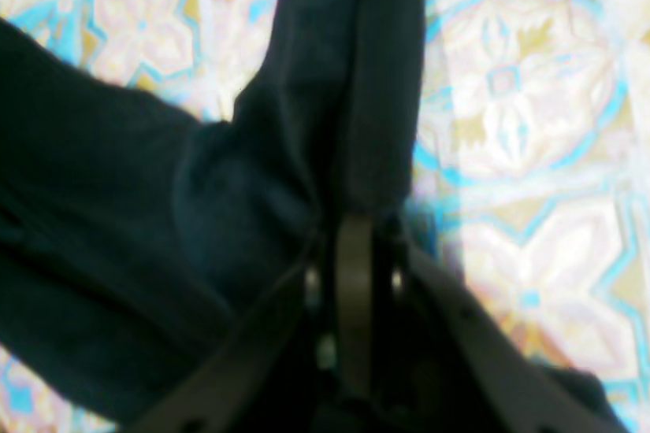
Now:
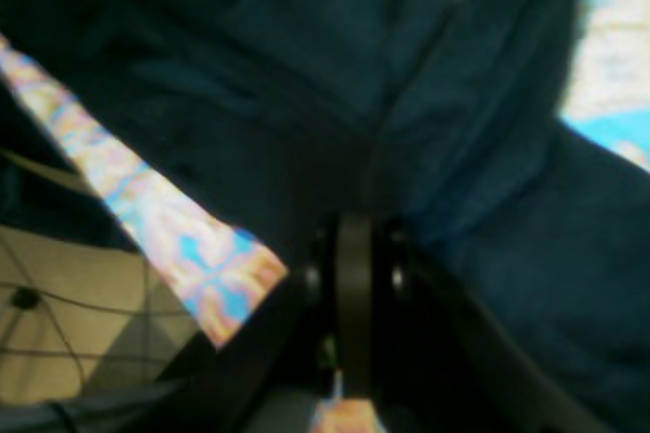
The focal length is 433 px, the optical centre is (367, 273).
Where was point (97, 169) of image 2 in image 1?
out of view
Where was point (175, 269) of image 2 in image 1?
out of view
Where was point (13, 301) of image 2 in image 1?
out of view
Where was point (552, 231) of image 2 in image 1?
hidden
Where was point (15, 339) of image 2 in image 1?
out of view
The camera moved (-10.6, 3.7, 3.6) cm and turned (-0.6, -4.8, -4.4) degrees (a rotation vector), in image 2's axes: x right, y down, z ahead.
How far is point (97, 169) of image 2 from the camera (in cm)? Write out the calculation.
Match in image 1: out of view, so can't triangulate
Estimated depth ≈ 25.4 cm
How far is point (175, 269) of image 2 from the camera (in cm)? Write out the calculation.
Match in image 1: out of view, so can't triangulate
Estimated depth ≈ 22.3 cm
